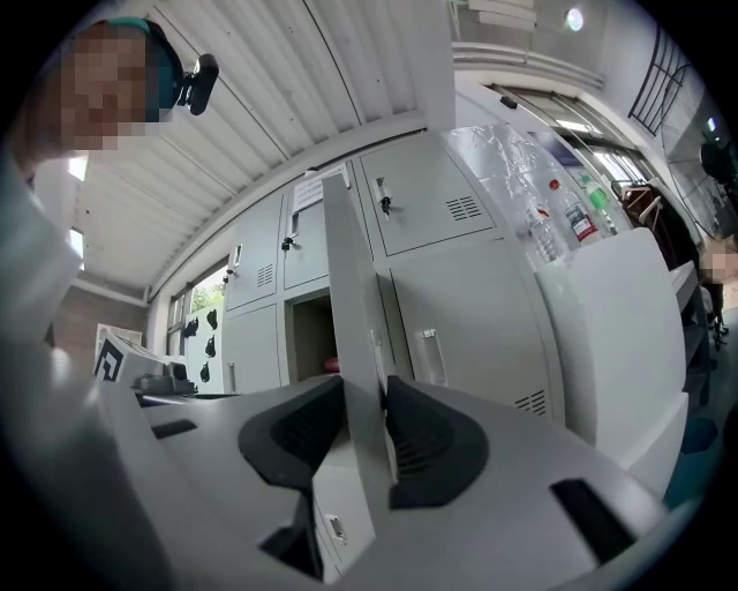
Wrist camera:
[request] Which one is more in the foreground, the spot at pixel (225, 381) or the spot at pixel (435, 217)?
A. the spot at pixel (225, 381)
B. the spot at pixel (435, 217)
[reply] B.
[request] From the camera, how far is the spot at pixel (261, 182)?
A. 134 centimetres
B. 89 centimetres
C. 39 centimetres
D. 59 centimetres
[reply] A.
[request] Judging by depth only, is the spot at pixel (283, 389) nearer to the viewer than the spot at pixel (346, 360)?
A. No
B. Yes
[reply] B.
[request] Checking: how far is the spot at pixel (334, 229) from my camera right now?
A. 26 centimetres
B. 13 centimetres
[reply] B.
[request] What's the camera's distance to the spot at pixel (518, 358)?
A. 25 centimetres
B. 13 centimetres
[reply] A.
